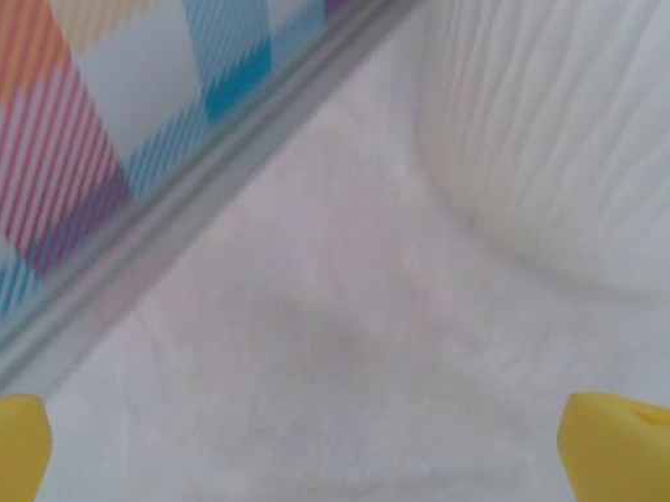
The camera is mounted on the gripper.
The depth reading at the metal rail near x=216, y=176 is 13.1 inches.
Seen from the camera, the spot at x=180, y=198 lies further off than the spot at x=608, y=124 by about 5.2 inches.
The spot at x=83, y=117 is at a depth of 11.4 inches.
